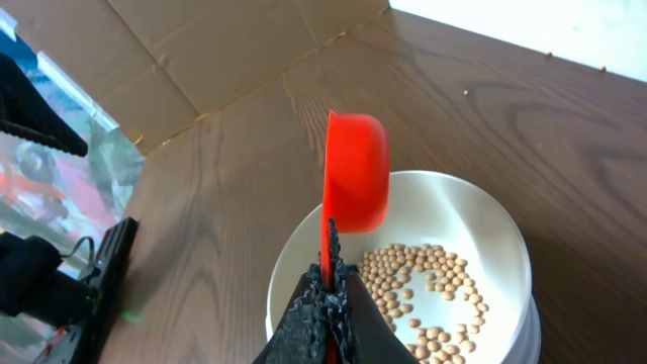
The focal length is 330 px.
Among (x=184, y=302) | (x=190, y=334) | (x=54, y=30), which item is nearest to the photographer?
(x=190, y=334)

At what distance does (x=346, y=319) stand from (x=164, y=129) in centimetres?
99.6

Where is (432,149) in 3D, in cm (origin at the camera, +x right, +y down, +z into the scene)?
(14.2, -4.0, 41.7)

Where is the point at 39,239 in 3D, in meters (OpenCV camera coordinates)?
(-0.372, 0.078, 0.431)

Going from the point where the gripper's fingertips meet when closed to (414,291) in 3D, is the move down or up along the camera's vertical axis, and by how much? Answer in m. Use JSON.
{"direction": "down", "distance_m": 0.052}

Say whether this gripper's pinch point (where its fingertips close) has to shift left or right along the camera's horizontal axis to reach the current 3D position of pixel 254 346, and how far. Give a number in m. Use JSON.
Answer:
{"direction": "left", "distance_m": 0.067}

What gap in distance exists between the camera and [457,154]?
39.1 cm

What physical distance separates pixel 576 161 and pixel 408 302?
0.22 metres

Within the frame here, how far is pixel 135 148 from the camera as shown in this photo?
0.95 metres

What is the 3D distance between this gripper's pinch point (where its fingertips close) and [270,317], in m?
0.14

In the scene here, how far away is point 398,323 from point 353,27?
0.83 metres

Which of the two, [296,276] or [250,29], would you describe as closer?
[296,276]

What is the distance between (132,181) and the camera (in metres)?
1.00

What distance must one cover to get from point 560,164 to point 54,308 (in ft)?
2.07

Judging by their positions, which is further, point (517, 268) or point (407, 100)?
point (407, 100)

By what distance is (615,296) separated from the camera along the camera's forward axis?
0.23 metres

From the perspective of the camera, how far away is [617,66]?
0.36 m

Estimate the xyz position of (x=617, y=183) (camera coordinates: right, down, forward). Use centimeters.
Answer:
(25.7, 0.3, 28.2)

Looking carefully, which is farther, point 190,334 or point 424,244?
point 190,334

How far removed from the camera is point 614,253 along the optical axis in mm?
247

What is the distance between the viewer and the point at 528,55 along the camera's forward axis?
1.522ft

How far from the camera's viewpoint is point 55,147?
25.6 cm

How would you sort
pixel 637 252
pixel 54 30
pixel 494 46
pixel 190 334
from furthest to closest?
1. pixel 54 30
2. pixel 494 46
3. pixel 190 334
4. pixel 637 252

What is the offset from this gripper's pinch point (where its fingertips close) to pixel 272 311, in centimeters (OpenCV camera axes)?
(-3.3, 5.5, 12.9)

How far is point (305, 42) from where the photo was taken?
886 millimetres

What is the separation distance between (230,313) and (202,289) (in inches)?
2.88

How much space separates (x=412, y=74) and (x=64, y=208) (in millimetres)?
1092
